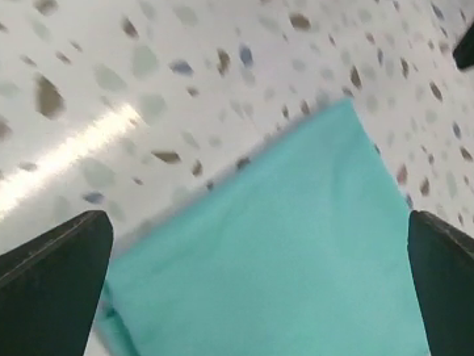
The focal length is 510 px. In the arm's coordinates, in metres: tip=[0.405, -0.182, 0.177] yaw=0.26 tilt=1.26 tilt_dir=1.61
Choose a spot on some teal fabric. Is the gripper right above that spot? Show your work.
Teal fabric: at (260, 322)
Going straight down, the gripper lands at: (90, 268)
Error right in the picture ≈ 0.113 m
Error up in the picture ≈ -0.028 m
Picture right, in the arm's axes = (cos(yaw), sin(yaw)) = (cos(0.26), sin(0.26)) = (0.966, 0.257)
Picture up, in the arm's axes = (-sin(yaw), cos(yaw)) = (-0.257, 0.966)
Move = error right * picture right + error up * picture up = 0.113 * (0.966, 0.257) + (-0.028) * (-0.257, 0.966) = (0.116, 0.002) m
Goal = tip + move = (0.405, -0.182) + (0.116, 0.002) = (0.521, -0.180) m
Length of the move = sqrt(0.116^2 + 0.002^2) = 0.116 m
Lined up (within 0.02 m)? 0.116 >= 0.02, so no
